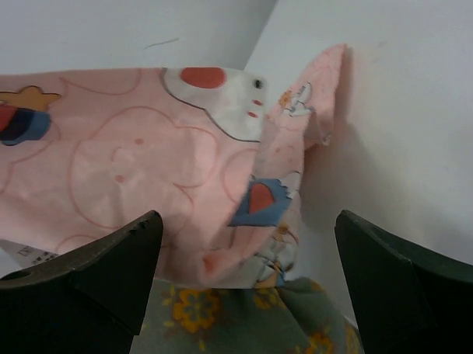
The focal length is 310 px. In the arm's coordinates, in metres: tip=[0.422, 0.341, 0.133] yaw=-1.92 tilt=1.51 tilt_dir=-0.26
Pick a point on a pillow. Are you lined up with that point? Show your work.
Pillow: pixel (233, 327)
Where the gripper would land, going straight down: (260, 222)
Offset right in the picture ~ -0.030 m
Offset up in the picture ~ -0.043 m
Picture right, in the arm's axes = (cos(yaw), sin(yaw)) = (cos(-1.92), sin(-1.92)) = (-0.342, -0.940)
Picture up, in the arm's axes = (-sin(yaw), cos(yaw)) = (0.940, -0.342)
Move = offset right * picture right + offset up * picture up = -0.030 * (-0.342, -0.940) + (-0.043) * (0.940, -0.342) = (-0.030, 0.043) m
Target = tip + move = (0.422, 0.341) + (-0.030, 0.043) = (0.392, 0.384) m
Distance to move = sqrt((-0.030)**2 + 0.043**2) = 0.052 m
Lined up (within 0.02 m)? 0.052 >= 0.02, so no
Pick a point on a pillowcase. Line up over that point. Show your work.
Pillowcase: pixel (132, 176)
Where the gripper would land, going straight down: (260, 222)
Offset right in the picture ~ -0.025 m
Offset up in the picture ~ 0.020 m
Picture right, in the arm's axes = (cos(yaw), sin(yaw)) = (cos(-1.92), sin(-1.92)) = (-0.342, -0.940)
Picture up, in the arm's axes = (-sin(yaw), cos(yaw)) = (0.940, -0.342)
Move = offset right * picture right + offset up * picture up = -0.025 * (-0.342, -0.940) + 0.020 * (0.940, -0.342) = (0.027, 0.017) m
Target = tip + move = (0.422, 0.341) + (0.027, 0.017) = (0.449, 0.358) m
Distance to move = sqrt(0.027**2 + 0.017**2) = 0.032 m
Already lined up (within 0.02 m)? 0.032 >= 0.02, so no
